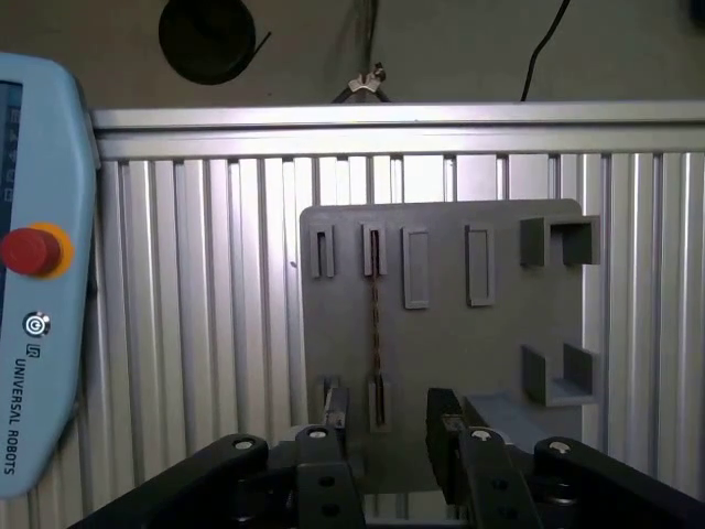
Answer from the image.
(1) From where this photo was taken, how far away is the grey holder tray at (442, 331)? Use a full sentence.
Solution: The camera depth at the grey holder tray at (442, 331) is 31.9 cm.
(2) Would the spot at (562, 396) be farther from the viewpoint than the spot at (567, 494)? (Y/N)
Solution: Y.
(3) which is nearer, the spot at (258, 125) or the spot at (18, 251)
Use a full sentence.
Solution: Comparing how far the spot at (258, 125) and the spot at (18, 251) are from the camera, the nearer is the spot at (18, 251).
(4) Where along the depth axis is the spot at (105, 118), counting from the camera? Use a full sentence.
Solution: The depth of the spot at (105, 118) is 30.9 cm.
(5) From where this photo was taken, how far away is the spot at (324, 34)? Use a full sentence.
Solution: Seen from the camera, the spot at (324, 34) lies at a depth of 109.7 cm.
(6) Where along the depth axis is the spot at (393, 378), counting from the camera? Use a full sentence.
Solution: From the viewpoint of this photo, the spot at (393, 378) is 32.1 cm away.
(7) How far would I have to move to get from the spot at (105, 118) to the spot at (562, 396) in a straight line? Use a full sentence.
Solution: In the real scene, the spot at (105, 118) and the spot at (562, 396) are separated by 37.4 cm, point to point.
